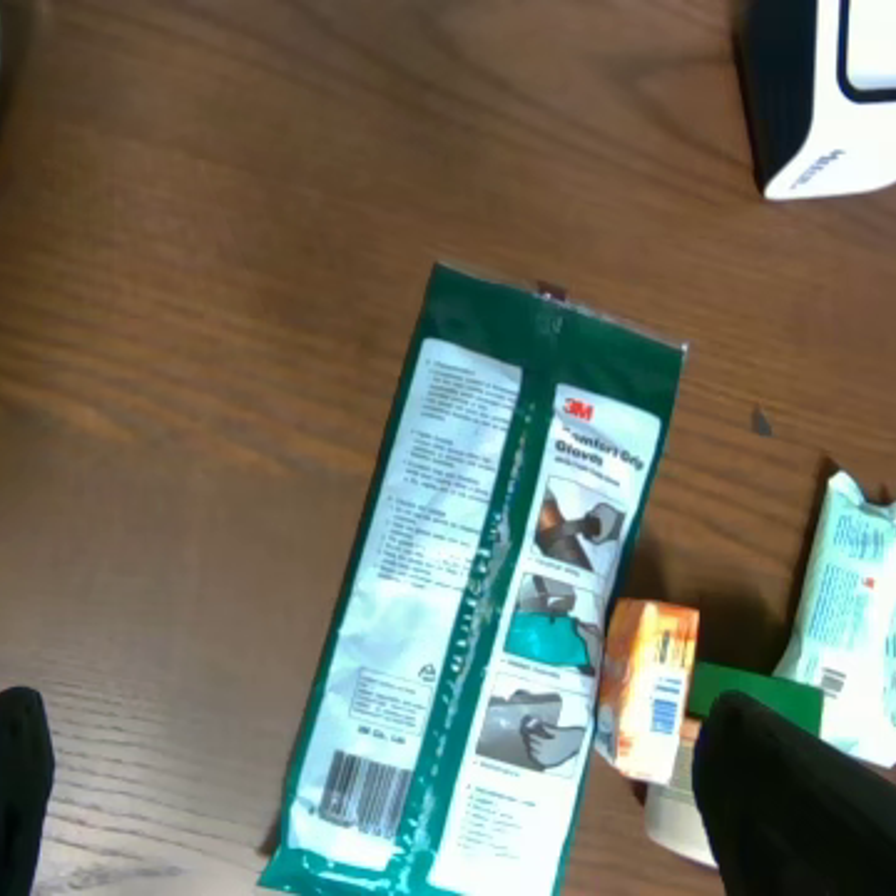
true width of the orange box seen at (650, 643) - 0.036 m
physical length of the orange box seen at (650, 643) - 0.074 m
estimated depth of the orange box seen at (650, 643) - 0.350 m
est. distance the packet seen at (446, 730) to the orange box seen at (650, 643) - 0.098 m
